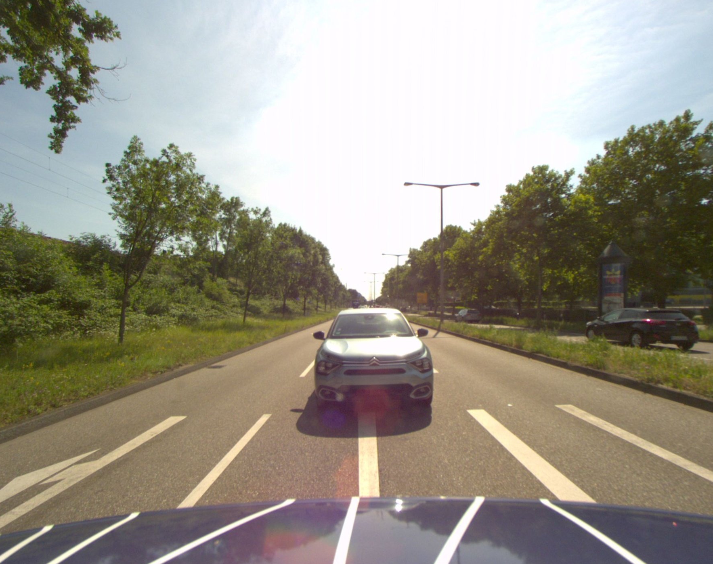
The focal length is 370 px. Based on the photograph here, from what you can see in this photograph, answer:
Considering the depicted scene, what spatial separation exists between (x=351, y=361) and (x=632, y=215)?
114 ft

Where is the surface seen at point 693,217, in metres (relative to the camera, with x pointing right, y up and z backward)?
(21.74, 4.03, -24.19)

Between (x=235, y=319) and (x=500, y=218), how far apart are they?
23.1 m

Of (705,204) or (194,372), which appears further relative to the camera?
(705,204)

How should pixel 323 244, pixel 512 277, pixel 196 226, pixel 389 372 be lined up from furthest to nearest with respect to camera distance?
pixel 323 244 → pixel 512 277 → pixel 196 226 → pixel 389 372

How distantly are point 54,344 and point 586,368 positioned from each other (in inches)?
615

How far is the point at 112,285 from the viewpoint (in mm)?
19450

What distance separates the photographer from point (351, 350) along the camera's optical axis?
18.7ft

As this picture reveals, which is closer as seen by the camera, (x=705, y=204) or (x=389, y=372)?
(x=389, y=372)

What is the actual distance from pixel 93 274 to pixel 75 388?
16.4 m

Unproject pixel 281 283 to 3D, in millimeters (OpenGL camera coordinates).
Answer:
(-5353, -179, -26424)

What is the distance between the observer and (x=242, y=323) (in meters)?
26.0

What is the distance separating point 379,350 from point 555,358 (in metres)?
5.84

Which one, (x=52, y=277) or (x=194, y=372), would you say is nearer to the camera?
(x=194, y=372)

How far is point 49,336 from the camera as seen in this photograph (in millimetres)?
13277

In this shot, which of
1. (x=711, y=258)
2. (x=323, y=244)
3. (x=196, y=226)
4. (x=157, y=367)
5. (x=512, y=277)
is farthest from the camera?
(x=323, y=244)

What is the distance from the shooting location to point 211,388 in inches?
313

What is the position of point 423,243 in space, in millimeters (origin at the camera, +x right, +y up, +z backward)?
(13756, 7516, -76004)

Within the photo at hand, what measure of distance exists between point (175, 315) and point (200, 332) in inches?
85.2

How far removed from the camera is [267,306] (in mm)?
45887

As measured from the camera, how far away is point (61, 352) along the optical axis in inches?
470

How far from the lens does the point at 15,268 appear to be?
1471 centimetres

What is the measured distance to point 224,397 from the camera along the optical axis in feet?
23.3
